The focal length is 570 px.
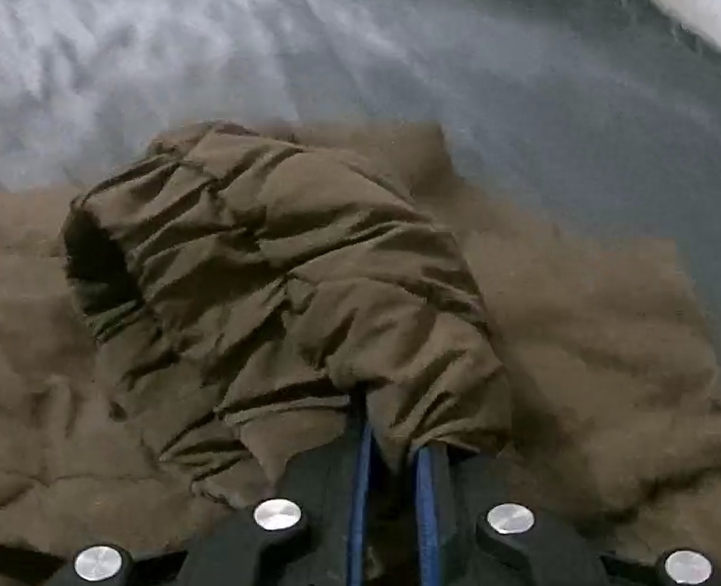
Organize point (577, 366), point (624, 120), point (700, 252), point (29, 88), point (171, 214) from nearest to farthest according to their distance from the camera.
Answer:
point (171, 214) → point (577, 366) → point (700, 252) → point (29, 88) → point (624, 120)

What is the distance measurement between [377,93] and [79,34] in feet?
1.60

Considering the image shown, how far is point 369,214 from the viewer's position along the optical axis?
0.15 m

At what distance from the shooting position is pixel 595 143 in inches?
25.44

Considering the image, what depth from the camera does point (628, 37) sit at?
1.14 m

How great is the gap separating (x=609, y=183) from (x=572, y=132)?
127mm

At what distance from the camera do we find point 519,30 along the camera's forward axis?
1.05 m

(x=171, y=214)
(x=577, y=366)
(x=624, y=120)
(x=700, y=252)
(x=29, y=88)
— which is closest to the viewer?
(x=171, y=214)

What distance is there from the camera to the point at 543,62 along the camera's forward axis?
88.9 cm

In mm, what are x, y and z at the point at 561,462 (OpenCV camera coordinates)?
(83, 72, 222)

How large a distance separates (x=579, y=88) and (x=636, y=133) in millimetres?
156

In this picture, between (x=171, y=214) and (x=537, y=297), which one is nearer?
(x=171, y=214)

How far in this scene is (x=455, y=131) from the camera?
1.998 feet

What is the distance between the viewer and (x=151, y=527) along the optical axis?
0.595 feet

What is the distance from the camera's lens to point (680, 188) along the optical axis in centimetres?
58.5

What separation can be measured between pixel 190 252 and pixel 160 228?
0.01 meters

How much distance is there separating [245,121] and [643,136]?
20.47 inches

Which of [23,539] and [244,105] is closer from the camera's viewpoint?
[23,539]

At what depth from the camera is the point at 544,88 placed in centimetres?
78.2

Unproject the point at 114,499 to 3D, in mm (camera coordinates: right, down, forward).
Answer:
(-90, 75, 186)

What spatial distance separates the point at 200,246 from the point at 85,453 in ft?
0.34

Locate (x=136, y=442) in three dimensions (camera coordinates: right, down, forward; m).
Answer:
(-0.085, 0.057, 0.201)

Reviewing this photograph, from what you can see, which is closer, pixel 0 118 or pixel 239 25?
pixel 0 118
